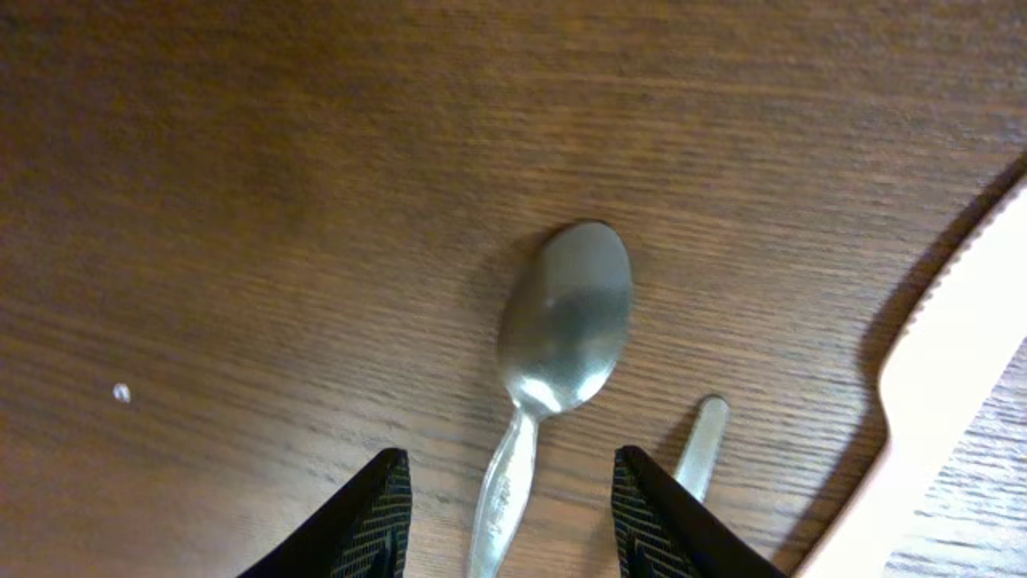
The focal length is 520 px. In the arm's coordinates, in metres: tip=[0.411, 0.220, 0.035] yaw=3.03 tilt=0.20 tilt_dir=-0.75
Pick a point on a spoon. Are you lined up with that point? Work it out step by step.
Spoon: pixel (560, 321)
Where the gripper would land: (532, 385)
Offset right in the image ≈ 0.006 m
Offset up in the image ≈ 0.017 m
Image right, in the arm's axes = (cos(yaw), sin(yaw)) = (cos(3.03), sin(3.03)) = (-0.994, 0.111)
Image up, in the arm's axes = (-sin(yaw), cos(yaw)) = (-0.111, -0.994)
Move = offset right × image right + offset up × image up = 0.006 × (-0.994, 0.111) + 0.017 × (-0.111, -0.994) = (-0.008, -0.016) m
New position = tip + move = (0.411, 0.220) + (-0.008, -0.016) = (0.403, 0.204) m
Length of the move = √((-0.008)² + (-0.016)²) = 0.018 m
Lined up (within 0.02 m)? 0.018 < 0.02, so yes
